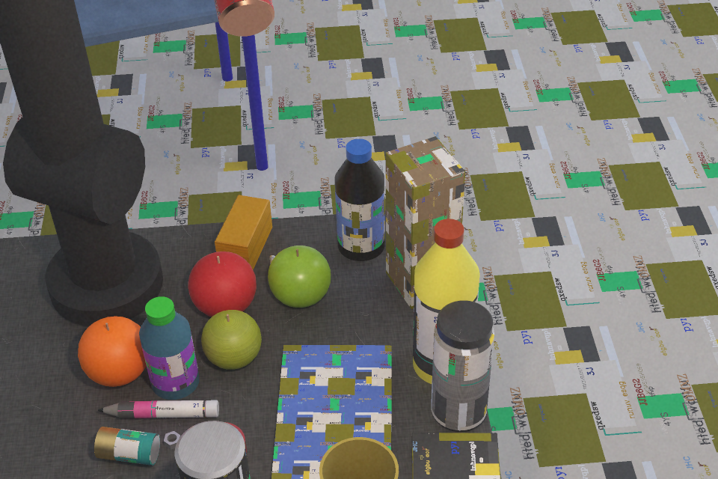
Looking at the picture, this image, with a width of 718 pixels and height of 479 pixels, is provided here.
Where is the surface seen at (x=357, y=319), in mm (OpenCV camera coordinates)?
(-2, 94, 1313)

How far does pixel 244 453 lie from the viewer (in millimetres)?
1038

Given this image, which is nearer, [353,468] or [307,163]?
[353,468]

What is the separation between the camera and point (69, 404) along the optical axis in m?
1.231

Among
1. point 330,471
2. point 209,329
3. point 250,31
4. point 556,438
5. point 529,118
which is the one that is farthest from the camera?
point 529,118

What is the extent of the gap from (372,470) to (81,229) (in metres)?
0.425

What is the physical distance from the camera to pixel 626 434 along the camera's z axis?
2.087m

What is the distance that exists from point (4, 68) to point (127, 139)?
1.945 metres

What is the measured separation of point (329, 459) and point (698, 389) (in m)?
1.296

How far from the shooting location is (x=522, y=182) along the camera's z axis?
8.544 ft

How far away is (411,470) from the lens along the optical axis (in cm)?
116.0

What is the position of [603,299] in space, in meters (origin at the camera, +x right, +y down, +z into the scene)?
(0.514, 0.127, 2.333)

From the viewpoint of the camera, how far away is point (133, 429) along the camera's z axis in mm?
1205

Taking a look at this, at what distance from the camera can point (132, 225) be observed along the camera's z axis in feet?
8.291

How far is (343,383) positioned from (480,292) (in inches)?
45.94

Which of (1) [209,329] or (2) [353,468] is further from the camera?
(1) [209,329]

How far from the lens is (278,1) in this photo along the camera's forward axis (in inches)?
125.66

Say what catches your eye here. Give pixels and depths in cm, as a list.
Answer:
- bottle (360, 203): 131.5 cm
- box (418, 205): 120.8 cm
